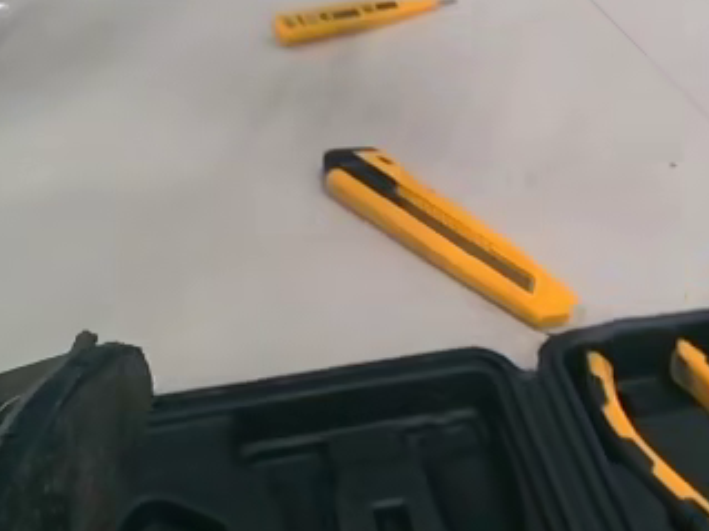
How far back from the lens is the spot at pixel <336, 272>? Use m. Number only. 0.378
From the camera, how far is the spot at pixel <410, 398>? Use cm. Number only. 30.2
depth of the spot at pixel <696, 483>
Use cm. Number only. 27.2
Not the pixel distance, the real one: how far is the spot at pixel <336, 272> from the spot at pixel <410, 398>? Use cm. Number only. 9.1
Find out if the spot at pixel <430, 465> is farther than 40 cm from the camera Nope.
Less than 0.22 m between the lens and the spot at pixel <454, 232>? Nope.
